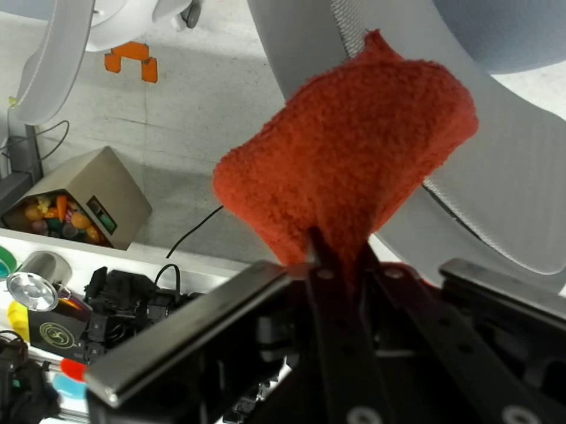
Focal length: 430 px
> Please report the distance between the lens and the towel at x=345, y=142. Answer in metres. No need to be exact. Answer in JSON.
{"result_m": 0.15}
> What's the camera's distance to the grey backrest at x=523, y=176 (metres)? No need to be exact. Answer in JSON.
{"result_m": 0.38}
> Need to know if the spot at x=214, y=164 is further from the camera than the spot at x=486, y=305. Answer in JSON.
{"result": true}
> dist the spot at x=280, y=196 to the spot at x=275, y=105 (metres)? No need to be exact. Answer in JSON.
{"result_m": 1.13}
> Estimate the true distance between the spot at x=302, y=161 and the grey backrest at x=523, y=176. Answer in metres. No need to be exact. Answer in JSON.
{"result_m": 0.30}
> what is distance of the spot at x=280, y=196 to the camera
Answer in metres. No need to be exact. Answer in JSON.
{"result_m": 0.16}
